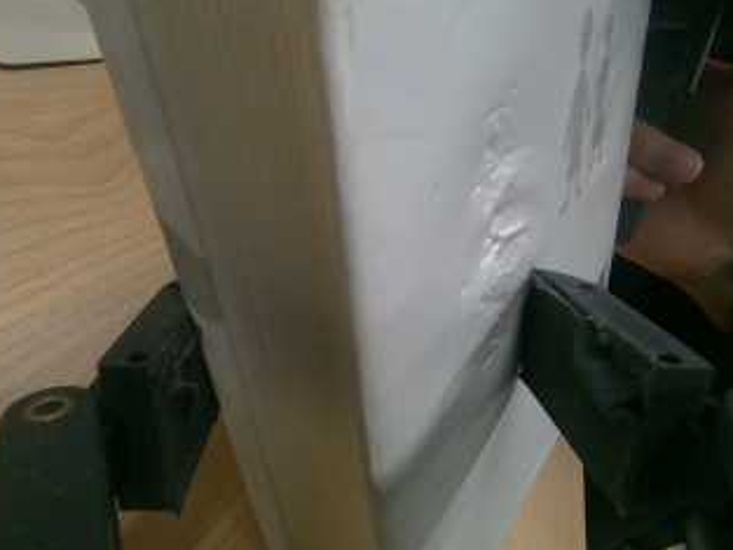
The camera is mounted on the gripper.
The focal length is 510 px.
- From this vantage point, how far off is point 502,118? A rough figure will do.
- about 7 centimetres
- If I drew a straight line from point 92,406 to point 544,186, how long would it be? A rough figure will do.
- about 8 centimetres
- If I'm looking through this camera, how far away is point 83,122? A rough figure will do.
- about 20 centimetres
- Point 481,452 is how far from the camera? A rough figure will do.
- about 10 centimetres
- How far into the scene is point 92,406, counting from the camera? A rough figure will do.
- about 6 centimetres
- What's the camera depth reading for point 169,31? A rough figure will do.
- about 5 centimetres
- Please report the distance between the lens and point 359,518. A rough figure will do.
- about 7 centimetres
